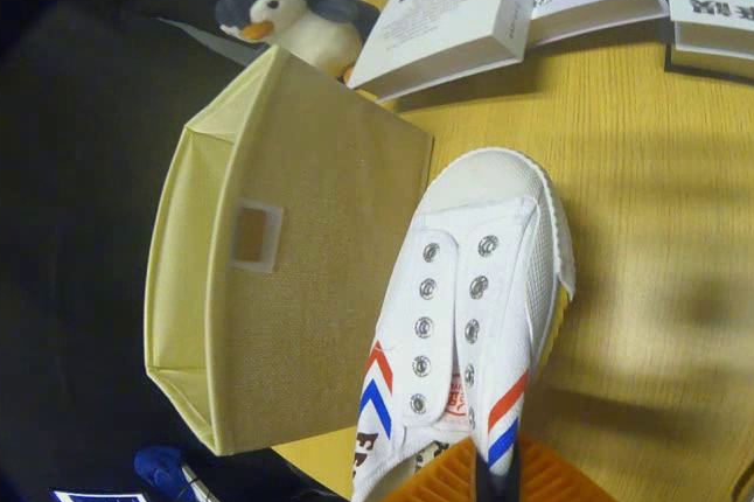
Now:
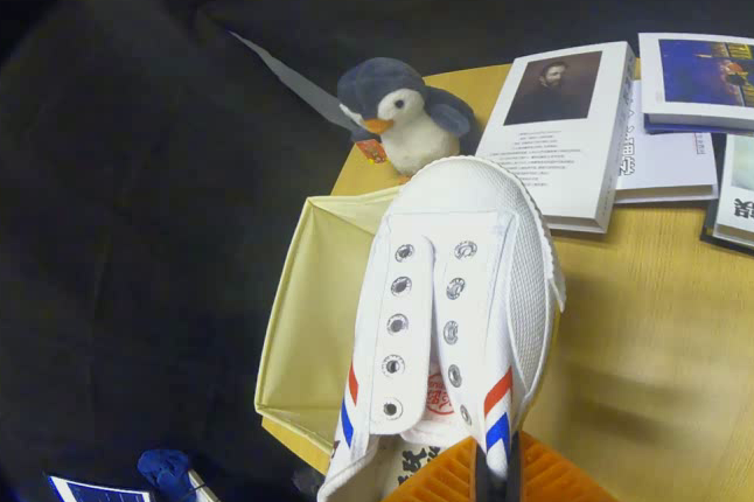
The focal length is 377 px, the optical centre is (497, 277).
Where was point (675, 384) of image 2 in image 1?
[673, 248]
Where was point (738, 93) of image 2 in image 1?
out of view
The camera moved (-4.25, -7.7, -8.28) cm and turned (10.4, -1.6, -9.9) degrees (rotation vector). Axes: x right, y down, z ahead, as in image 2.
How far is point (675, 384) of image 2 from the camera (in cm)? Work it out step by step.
Match in image 1: (673, 248)
Lens distortion: too large to triangulate
Depth by eye ≈ 32.4 cm
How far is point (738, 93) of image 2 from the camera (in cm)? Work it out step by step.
Match in image 1: out of view, so can't triangulate
Depth by eye ≈ 26.7 cm
